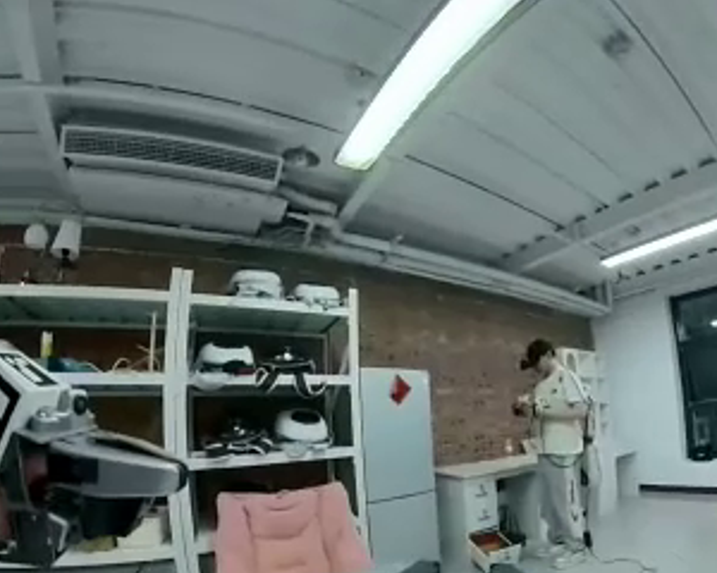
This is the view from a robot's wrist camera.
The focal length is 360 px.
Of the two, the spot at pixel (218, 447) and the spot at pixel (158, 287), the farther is the spot at pixel (158, 287).
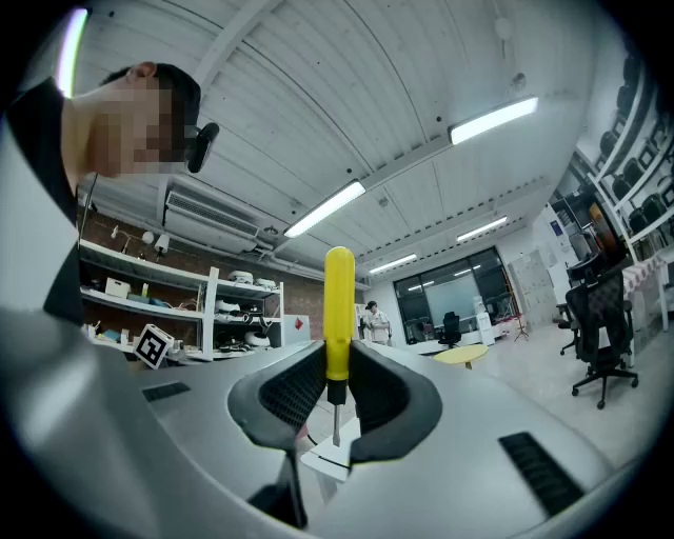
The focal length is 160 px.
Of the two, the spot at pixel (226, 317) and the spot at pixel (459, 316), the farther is the spot at pixel (459, 316).
